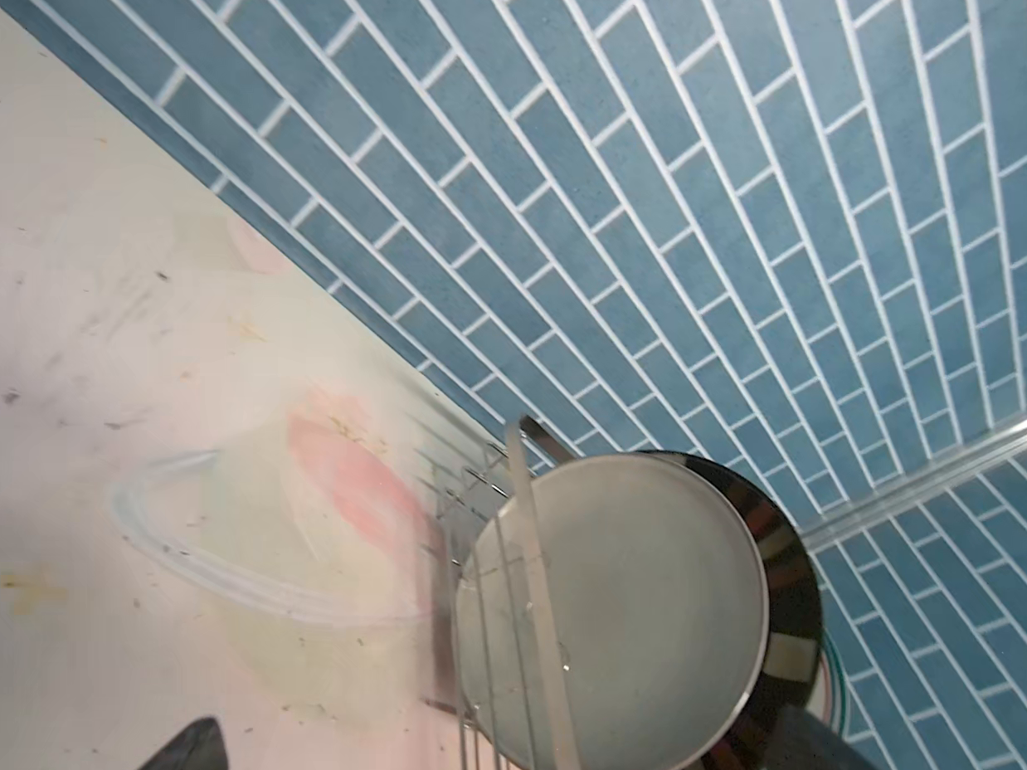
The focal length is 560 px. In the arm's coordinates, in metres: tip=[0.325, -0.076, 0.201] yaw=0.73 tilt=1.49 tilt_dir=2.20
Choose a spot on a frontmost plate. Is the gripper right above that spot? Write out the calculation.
Frontmost plate: pixel (731, 761)
Where the gripper would land: below the image
Gap right in the image: about 0.246 m
Gap up in the image: about 0.101 m
Image right, in the arm's axes = (cos(yaw), sin(yaw)) = (cos(0.73), sin(0.73)) = (0.745, 0.667)
Image up, in the arm's axes = (-sin(yaw), cos(yaw)) = (-0.667, 0.745)
Move = gap right * image right + gap up * image up = 0.246 * (0.745, 0.667) + 0.101 * (-0.667, 0.745) = (0.116, 0.239) m
Target = tip + move = (0.325, -0.076) + (0.116, 0.239) = (0.441, 0.163) m
Distance to move = sqrt(0.116^2 + 0.239^2) = 0.266 m
Lined up (within 0.02 m)? 0.266 >= 0.02, so no
